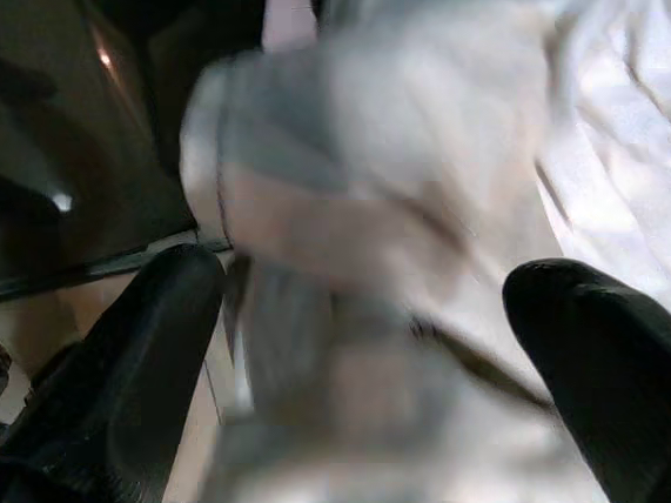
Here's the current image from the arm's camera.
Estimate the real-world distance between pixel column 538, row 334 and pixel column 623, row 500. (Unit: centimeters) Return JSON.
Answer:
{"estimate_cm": 3}
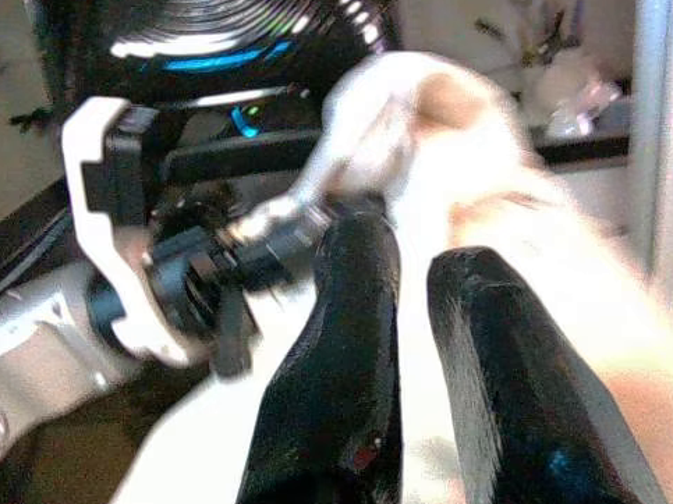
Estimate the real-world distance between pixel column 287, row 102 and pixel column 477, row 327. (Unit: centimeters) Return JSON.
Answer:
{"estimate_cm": 66}
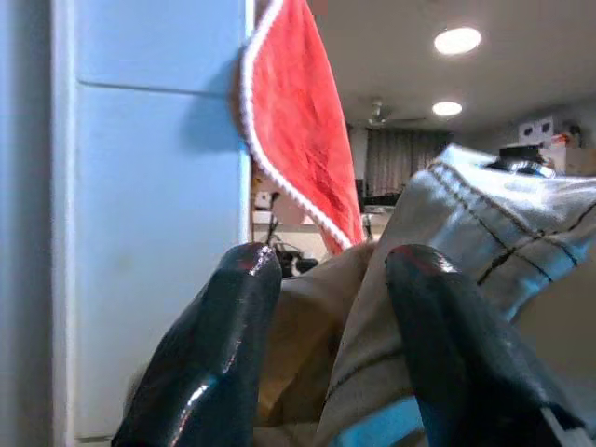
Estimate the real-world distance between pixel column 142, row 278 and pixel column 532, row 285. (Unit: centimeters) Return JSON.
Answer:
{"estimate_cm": 30}
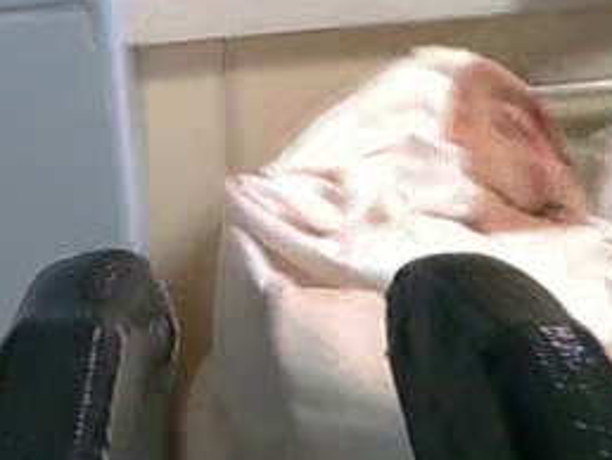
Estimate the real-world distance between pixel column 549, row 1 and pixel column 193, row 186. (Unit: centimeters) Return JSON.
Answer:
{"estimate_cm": 25}
